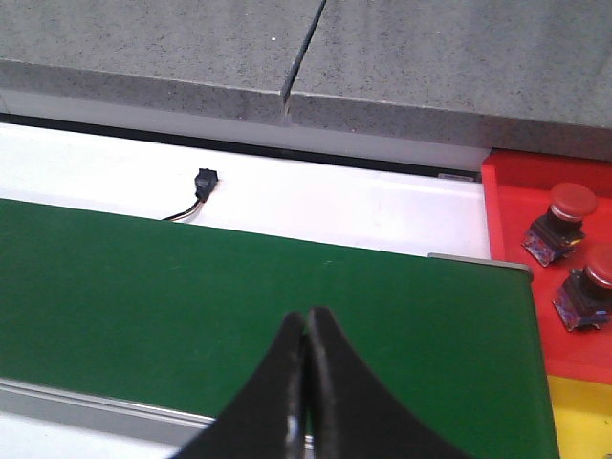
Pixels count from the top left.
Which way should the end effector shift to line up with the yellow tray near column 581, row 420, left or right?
right
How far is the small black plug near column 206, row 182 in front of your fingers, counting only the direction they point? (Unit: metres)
about 0.400 metres
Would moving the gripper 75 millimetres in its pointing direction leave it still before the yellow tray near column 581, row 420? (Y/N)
Y
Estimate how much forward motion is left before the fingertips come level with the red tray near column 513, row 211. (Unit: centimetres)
about 37.2 centimetres
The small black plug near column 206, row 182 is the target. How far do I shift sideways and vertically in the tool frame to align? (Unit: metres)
left 0.113 metres / down 0.073 metres
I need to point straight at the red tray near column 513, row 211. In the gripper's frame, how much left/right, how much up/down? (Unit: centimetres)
right 21.5 centimetres / down 9.7 centimetres
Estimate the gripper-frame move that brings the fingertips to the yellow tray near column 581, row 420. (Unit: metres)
right 0.203 metres / down 0.193 metres / forward 0.181 metres
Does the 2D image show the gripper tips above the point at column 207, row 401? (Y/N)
Y
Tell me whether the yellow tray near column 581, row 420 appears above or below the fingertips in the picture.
below
